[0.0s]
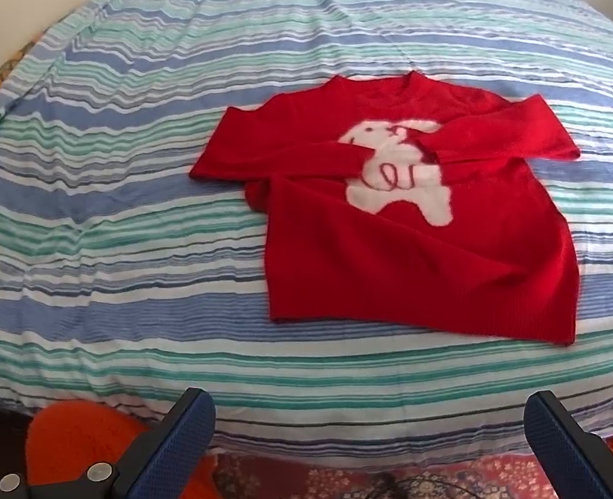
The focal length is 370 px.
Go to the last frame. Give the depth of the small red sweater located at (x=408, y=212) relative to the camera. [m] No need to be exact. 0.38
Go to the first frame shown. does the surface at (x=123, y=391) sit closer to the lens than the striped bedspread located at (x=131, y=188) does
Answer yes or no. yes
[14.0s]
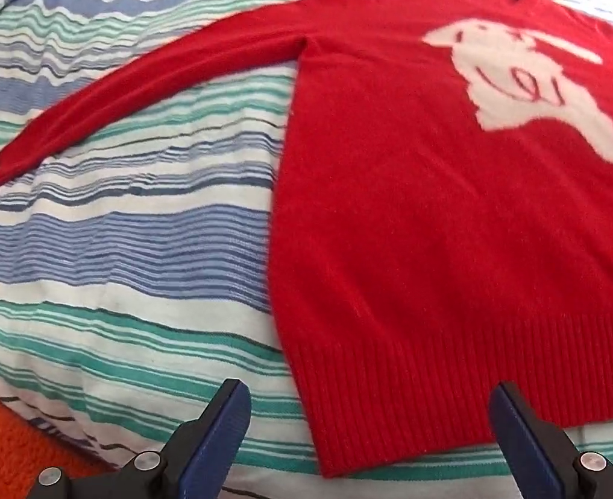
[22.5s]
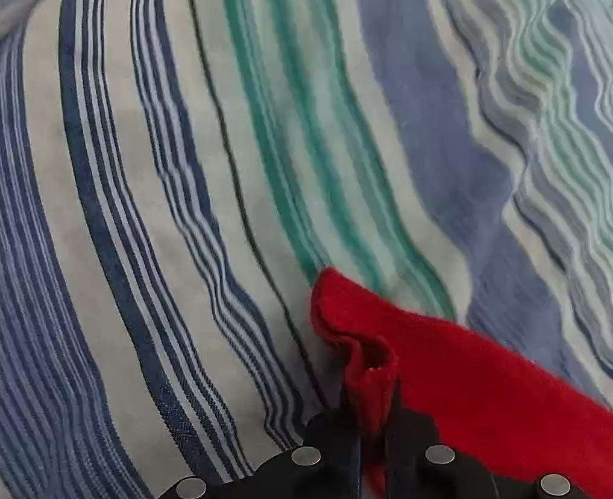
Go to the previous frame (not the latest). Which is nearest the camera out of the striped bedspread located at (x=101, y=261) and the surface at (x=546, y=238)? surface at (x=546, y=238)
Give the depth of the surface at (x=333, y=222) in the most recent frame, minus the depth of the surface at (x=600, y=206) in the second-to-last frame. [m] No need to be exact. -0.02
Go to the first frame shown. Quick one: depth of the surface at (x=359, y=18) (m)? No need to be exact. 0.75
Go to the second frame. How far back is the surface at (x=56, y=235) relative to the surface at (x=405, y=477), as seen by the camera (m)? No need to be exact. 0.09
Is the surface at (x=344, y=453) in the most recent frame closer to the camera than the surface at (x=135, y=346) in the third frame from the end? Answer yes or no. yes
